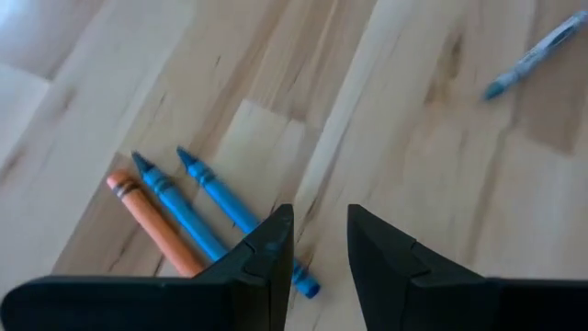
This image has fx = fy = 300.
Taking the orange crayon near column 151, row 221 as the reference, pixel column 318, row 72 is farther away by 0.024 m.
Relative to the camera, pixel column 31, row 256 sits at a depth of 0.132 m.
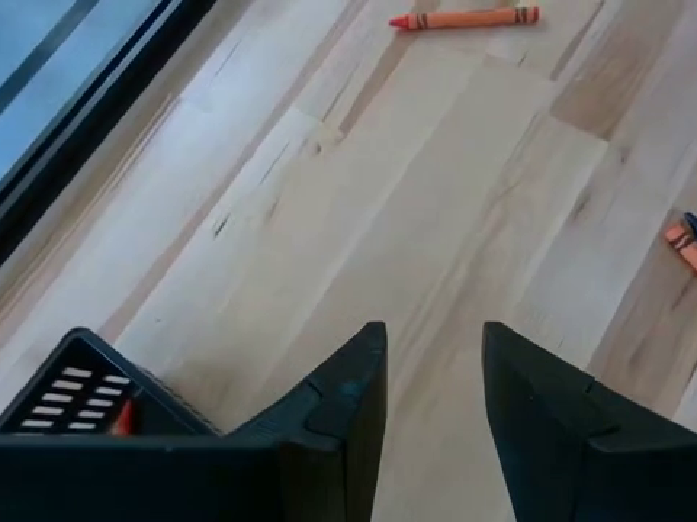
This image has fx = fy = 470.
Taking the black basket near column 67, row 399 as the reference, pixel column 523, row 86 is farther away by 0.036 m.
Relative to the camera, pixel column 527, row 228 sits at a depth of 0.246 m.
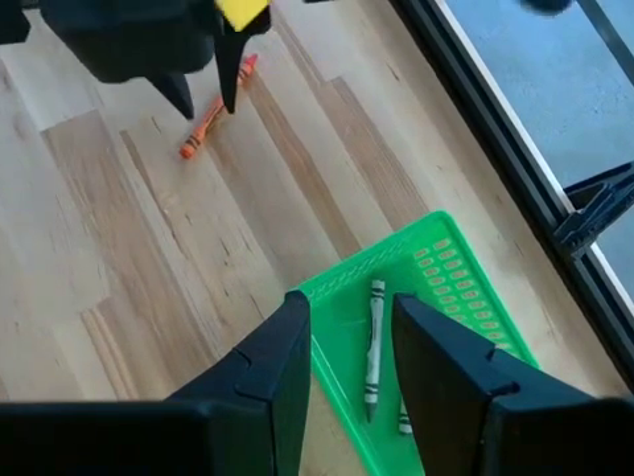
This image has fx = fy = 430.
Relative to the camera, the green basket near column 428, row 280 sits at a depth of 0.295 m.
